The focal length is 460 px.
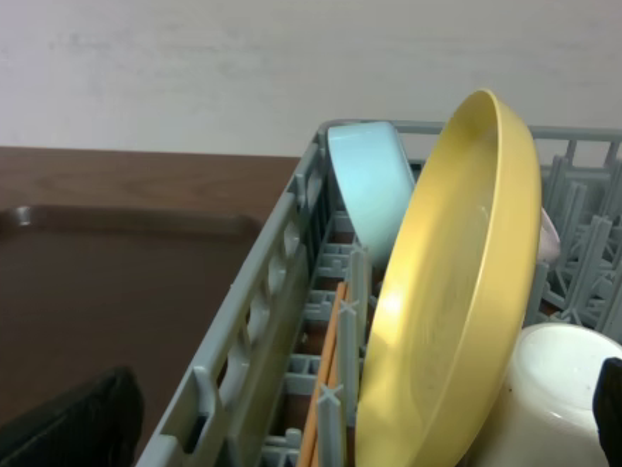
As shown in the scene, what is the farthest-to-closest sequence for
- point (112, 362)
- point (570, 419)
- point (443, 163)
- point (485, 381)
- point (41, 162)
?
point (41, 162) → point (112, 362) → point (443, 163) → point (570, 419) → point (485, 381)

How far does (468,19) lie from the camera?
503 millimetres

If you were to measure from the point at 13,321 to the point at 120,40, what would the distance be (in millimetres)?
379

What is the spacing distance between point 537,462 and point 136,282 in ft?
1.132

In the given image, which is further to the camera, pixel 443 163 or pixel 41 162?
pixel 41 162

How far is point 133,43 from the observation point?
1.949ft

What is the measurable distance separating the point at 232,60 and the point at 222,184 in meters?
0.155

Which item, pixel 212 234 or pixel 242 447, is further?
pixel 212 234

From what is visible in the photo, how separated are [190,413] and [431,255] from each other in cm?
15.5

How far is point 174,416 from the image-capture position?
180mm

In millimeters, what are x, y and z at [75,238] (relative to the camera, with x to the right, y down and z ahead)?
(-231, 5, 478)

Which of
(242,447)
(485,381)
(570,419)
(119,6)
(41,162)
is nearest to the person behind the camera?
(485,381)

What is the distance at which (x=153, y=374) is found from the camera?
0.323 m

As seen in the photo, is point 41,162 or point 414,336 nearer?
point 414,336

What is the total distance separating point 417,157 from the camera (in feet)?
1.488

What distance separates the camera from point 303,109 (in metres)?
0.594

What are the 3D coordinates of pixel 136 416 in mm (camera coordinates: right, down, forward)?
(-33, 35, 92)

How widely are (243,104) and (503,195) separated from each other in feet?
1.703

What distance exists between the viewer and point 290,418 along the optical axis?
283mm

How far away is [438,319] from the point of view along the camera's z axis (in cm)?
23.6

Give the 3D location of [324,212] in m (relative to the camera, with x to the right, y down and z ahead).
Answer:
(0.014, -0.019, 0.423)

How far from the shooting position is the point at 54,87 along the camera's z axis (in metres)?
0.647

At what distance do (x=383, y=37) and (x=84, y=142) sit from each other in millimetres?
442
